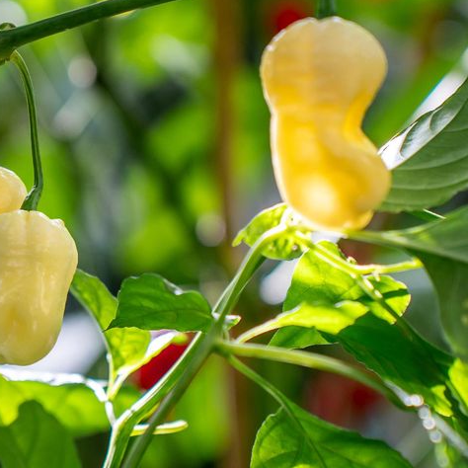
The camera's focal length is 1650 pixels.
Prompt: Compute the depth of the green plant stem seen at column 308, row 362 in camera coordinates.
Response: Estimated at 0.393 meters.

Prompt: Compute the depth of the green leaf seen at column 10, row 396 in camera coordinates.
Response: Estimated at 0.462 meters.

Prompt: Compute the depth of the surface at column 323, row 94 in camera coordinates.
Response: Estimated at 0.377 meters.

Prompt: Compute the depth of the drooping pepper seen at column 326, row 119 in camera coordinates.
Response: Estimated at 0.375 meters.

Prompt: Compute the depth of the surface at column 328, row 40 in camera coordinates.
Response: Estimated at 0.376 meters.

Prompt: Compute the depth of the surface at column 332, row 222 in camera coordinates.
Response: Estimated at 0.370 meters.

